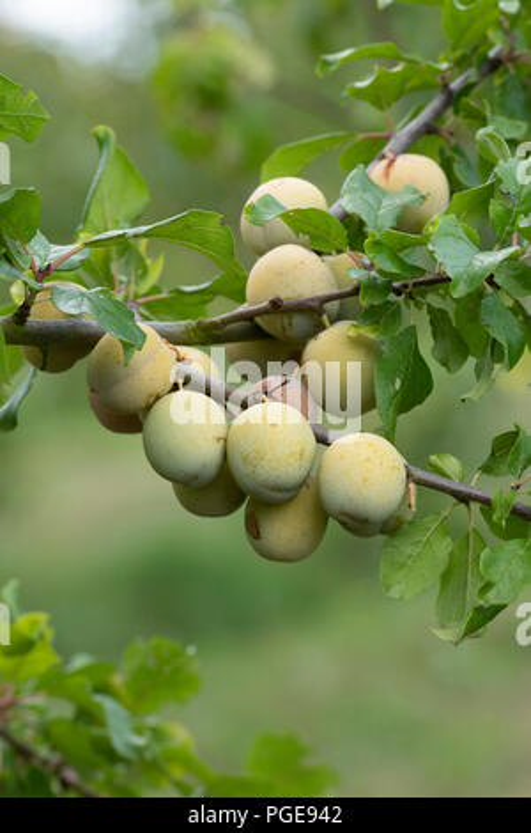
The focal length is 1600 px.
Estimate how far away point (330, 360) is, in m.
0.626
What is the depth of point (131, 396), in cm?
61.3
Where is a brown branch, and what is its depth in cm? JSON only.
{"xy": [432, 114], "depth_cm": 73.7}
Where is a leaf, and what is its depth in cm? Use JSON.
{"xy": [186, 236], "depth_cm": 61.7}
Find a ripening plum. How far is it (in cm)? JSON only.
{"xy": [271, 451], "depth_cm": 58.6}
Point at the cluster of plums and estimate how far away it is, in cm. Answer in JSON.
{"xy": [269, 420], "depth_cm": 59.4}
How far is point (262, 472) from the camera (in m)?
0.589
